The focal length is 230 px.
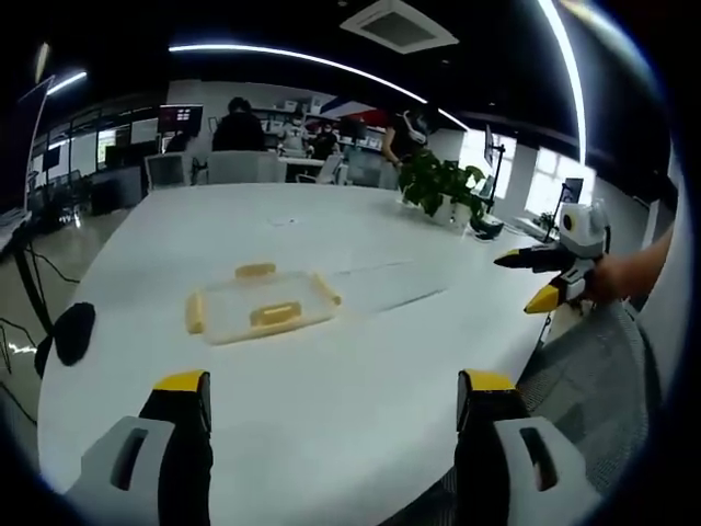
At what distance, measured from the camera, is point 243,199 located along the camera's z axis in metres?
0.742

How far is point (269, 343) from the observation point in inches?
9.36

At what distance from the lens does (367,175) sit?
2823 millimetres

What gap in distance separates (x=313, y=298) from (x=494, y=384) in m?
0.268

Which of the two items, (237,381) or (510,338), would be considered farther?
(510,338)

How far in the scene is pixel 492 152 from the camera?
187.2 centimetres

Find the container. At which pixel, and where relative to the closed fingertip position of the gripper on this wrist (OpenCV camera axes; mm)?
(262, 309), offset (-86, -4, 111)

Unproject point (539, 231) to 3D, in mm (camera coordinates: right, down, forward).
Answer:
(3359, -586, 2929)

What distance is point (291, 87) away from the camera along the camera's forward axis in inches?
163.01

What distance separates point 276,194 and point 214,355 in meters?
0.776

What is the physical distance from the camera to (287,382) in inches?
7.77

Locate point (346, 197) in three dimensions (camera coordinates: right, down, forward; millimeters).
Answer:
(7, -299, 995)

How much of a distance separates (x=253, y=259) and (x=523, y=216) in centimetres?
626.8

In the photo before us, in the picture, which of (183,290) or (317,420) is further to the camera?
(183,290)

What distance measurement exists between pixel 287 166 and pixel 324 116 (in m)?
2.808

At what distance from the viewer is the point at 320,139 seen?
157.29 inches

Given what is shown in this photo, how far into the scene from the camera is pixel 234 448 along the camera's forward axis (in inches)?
4.91

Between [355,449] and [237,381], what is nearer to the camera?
[355,449]

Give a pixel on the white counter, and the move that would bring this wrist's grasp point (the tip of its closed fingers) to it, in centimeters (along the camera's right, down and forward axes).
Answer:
[362, 362], offset (2.1, 5.4, 11.3)
